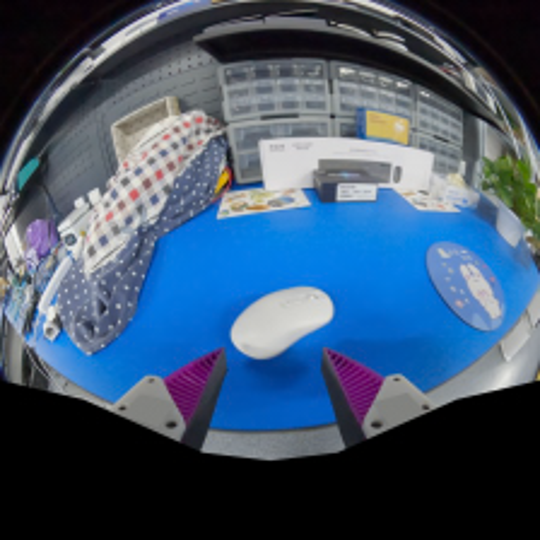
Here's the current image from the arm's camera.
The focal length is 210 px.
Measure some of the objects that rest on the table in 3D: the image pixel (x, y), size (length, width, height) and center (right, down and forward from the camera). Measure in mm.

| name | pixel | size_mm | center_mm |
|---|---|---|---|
| white computer mouse | [276, 321] | [113, 55, 36] | [15, 56, 225] |

